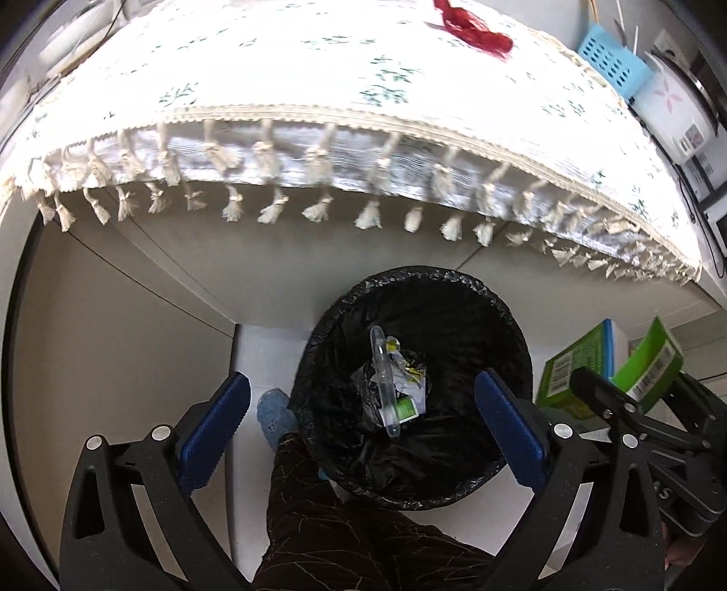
Given the surface at (421,225) and the surface at (461,92), return the one closer to the camera.
The closer one is the surface at (461,92).
Given the surface at (218,322) and the surface at (138,209), return the one closer to the camera.
The closer one is the surface at (138,209).
Given the surface at (463,167) and the surface at (465,130), return the one closer to the camera.
The closer one is the surface at (465,130).
How distant is the surface at (138,209) from the surface at (461,92), in mm?
roughly 230 mm
Estimate the camera's range to the surface at (294,165). Answer in mm.
The surface at (294,165) sits about 134 mm away.
